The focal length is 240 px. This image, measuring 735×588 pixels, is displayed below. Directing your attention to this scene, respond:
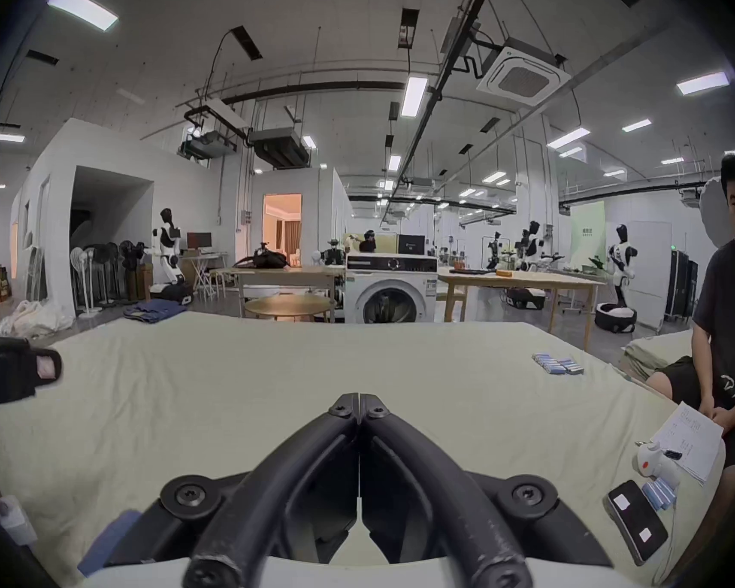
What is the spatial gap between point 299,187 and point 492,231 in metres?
6.180

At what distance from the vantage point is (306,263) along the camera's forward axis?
6.430 meters

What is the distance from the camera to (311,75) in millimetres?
3875

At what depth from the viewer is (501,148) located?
6.120 metres

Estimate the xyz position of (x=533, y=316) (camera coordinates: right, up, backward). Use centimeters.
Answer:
(268.7, -38.2, -337.4)

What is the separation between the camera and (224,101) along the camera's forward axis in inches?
119.28

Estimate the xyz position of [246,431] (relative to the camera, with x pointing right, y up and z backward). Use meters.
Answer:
(-0.206, -0.237, -0.343)

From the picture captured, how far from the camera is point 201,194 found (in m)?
4.809

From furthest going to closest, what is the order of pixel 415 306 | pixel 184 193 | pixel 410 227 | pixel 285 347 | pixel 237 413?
pixel 410 227, pixel 184 193, pixel 415 306, pixel 285 347, pixel 237 413

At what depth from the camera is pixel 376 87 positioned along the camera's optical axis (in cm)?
311.1

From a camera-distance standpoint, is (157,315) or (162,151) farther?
(162,151)

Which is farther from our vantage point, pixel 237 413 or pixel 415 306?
pixel 415 306

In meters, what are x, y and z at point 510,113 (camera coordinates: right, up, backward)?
(4.276, 5.249, -5.036)

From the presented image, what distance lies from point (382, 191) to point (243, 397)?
889.9 cm

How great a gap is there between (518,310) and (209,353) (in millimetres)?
4519

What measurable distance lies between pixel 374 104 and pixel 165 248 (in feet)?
21.336

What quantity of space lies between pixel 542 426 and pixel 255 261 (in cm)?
184.5

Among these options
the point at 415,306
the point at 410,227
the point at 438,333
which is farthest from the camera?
the point at 410,227

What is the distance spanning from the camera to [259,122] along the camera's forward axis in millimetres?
5111

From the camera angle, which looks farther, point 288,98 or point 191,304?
point 288,98

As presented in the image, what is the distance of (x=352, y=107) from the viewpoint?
586.9cm

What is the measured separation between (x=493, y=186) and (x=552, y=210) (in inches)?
95.81

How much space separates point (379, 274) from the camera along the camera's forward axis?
1.500 m
